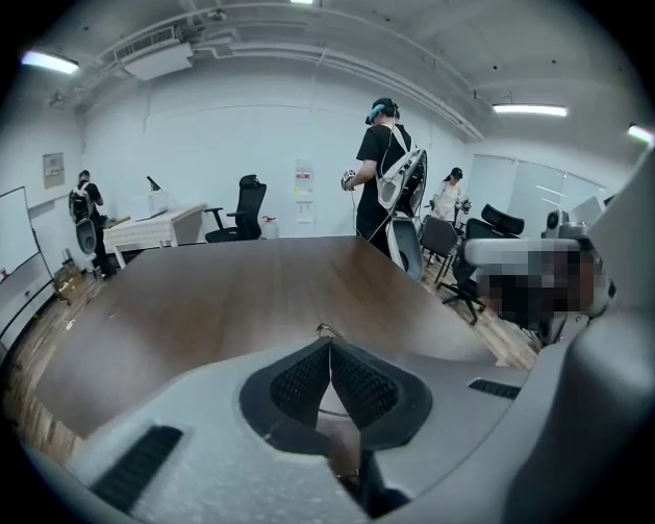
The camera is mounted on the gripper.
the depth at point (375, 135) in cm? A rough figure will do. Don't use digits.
Seventy-nine centimetres.
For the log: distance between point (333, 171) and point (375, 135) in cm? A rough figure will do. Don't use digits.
One hundred fifty-eight centimetres.
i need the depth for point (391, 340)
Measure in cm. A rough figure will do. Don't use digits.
Thirty-two centimetres.
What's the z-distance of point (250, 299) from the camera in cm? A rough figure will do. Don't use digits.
Thirty-nine centimetres.
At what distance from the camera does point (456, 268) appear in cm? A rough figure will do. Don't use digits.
One hundred twenty-seven centimetres.
